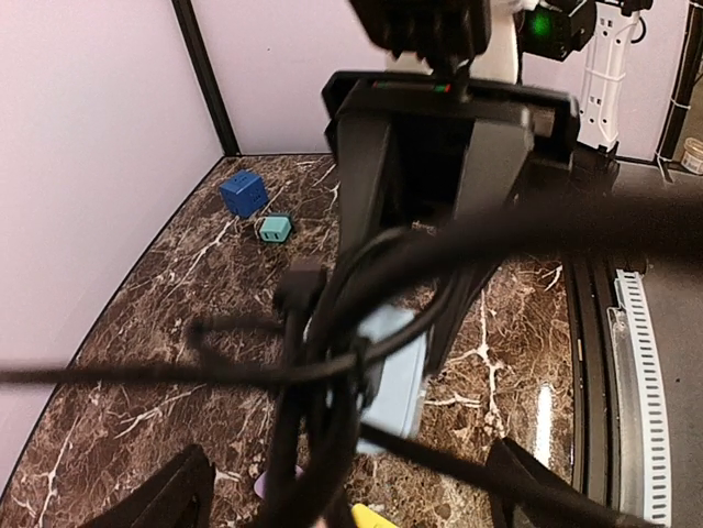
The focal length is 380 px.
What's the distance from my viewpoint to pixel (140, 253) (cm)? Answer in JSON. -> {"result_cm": 67.7}
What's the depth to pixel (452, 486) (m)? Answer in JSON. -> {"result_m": 0.315}
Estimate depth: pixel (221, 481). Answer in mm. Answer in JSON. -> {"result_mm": 351}
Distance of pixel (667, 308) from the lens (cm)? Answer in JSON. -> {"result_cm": 38.3}
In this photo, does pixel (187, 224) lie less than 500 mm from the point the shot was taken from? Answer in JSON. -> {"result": false}
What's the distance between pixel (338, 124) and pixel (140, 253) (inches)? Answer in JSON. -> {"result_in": 26.8}
